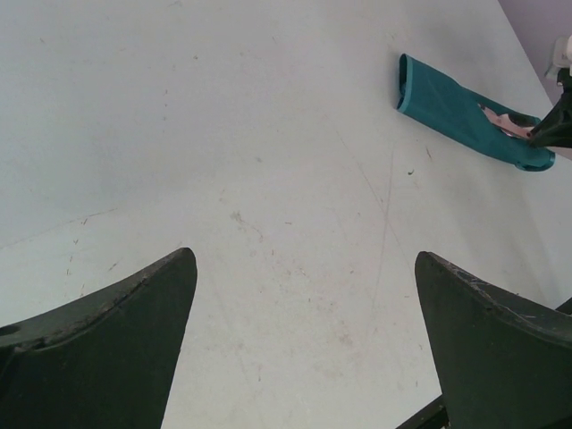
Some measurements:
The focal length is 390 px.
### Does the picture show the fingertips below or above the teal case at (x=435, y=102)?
Below.

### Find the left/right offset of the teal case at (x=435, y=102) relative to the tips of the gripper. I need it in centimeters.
17.7 cm to the right.

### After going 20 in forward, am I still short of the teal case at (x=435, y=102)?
No.

